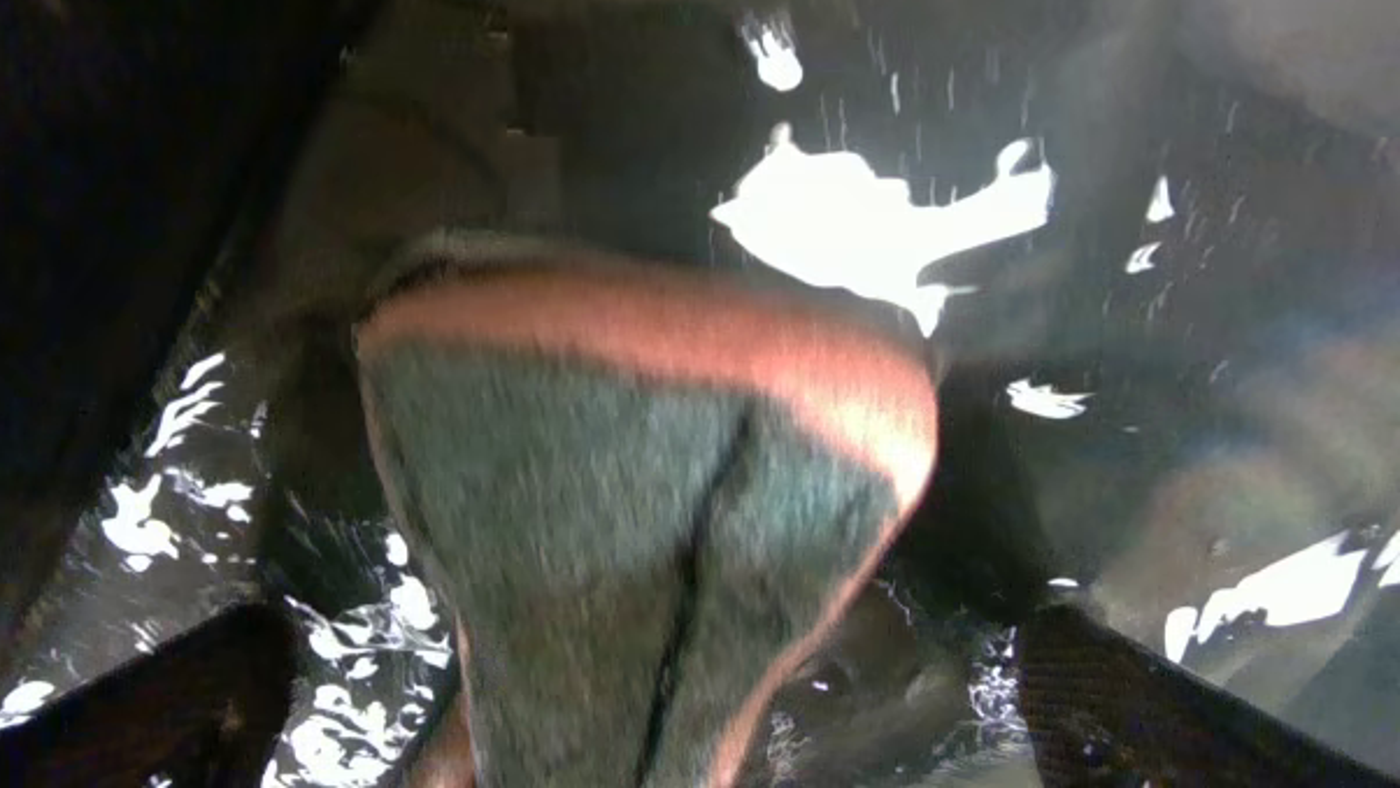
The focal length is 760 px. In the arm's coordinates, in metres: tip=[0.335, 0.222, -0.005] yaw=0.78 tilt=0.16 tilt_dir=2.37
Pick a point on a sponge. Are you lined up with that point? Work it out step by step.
Sponge: pixel (645, 533)
Going straight down, the gripper lands at: (652, 638)
Offset right in the image ≈ -0.001 m
Offset up in the image ≈ 0.022 m
Image right, in the arm's axes = (cos(yaw), sin(yaw)) = (cos(0.78), sin(0.78)) = (0.711, 0.703)
Image up, in the arm's axes = (-sin(yaw), cos(yaw)) = (-0.703, 0.711)
Move = offset right × image right + offset up × image up = -0.001 × (0.711, 0.703) + 0.022 × (-0.703, 0.711) = (-0.016, 0.015) m
Target = tip + move = (0.335, 0.222) + (-0.016, 0.015) = (0.319, 0.237) m
Length of the move = √((-0.016)² + 0.015²) = 0.022 m
Lined up (within 0.02 m)? 0.022 ≥ 0.02, so no
